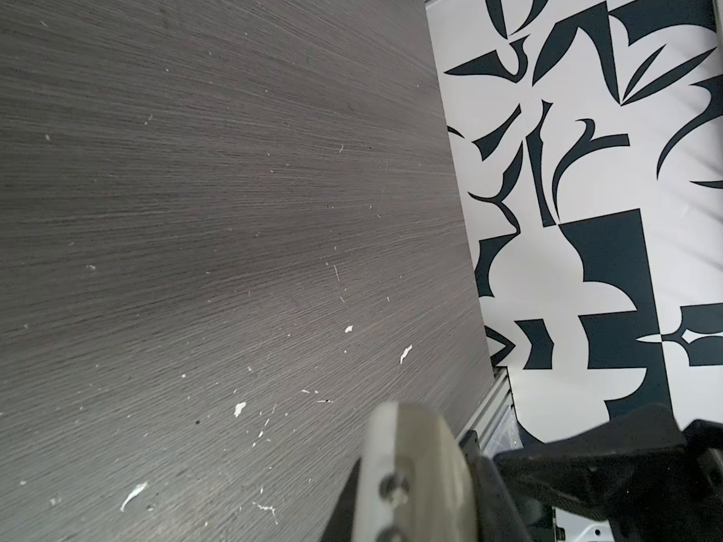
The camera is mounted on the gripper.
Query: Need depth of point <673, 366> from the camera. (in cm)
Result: 58.3cm.
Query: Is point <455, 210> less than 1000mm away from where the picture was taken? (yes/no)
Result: Yes.
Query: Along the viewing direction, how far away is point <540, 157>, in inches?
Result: 26.1in.
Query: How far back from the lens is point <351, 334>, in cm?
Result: 41.5cm.
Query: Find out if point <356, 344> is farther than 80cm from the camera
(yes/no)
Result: No.
